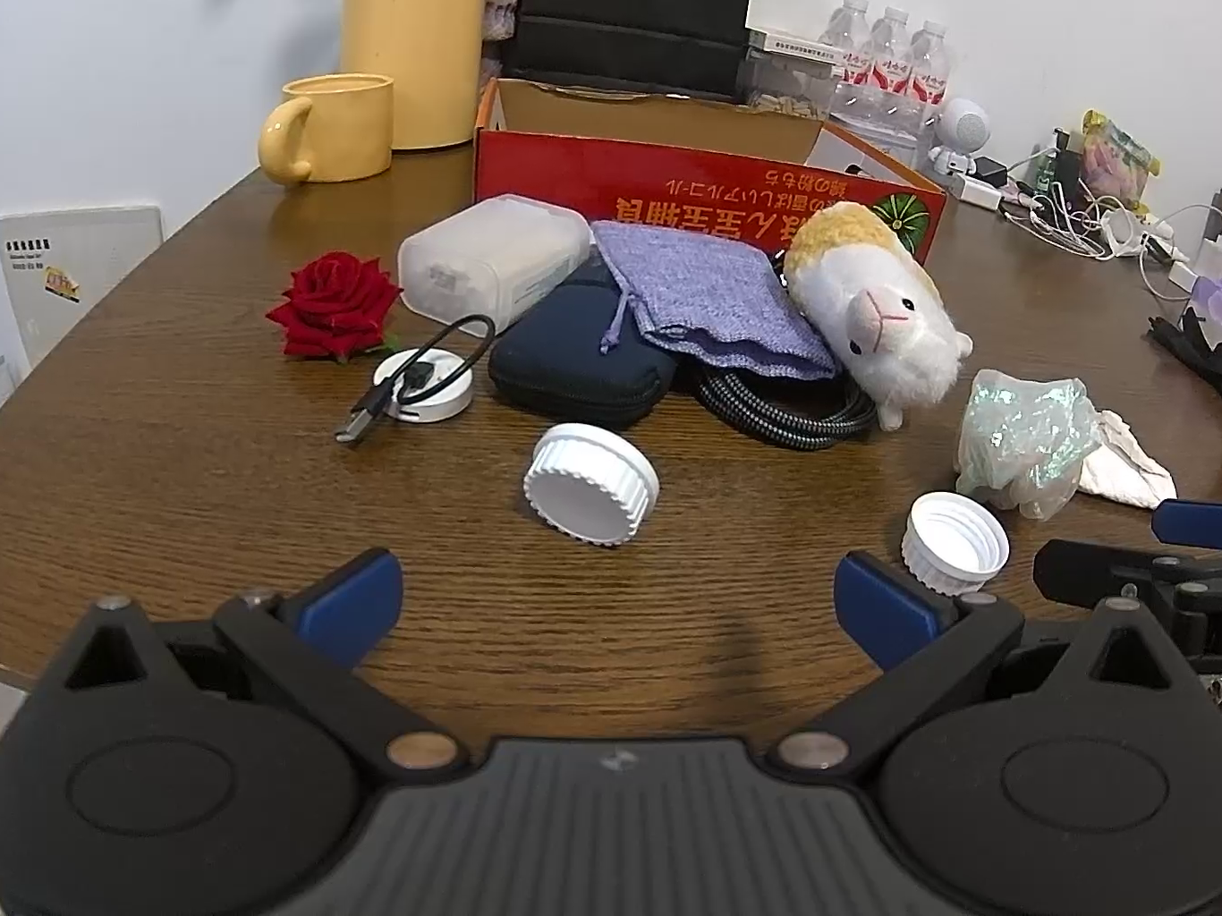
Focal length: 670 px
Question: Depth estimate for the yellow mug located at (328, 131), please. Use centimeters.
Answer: 44.7 cm

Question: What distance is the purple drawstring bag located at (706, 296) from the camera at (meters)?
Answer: 0.284 m

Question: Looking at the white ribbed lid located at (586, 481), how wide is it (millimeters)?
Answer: 38 mm

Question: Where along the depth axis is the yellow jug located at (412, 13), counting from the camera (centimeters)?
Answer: 48.6 cm

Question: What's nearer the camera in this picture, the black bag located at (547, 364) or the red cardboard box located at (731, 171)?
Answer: the black bag

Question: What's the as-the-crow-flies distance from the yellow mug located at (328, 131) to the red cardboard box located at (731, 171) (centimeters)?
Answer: 30.5 cm

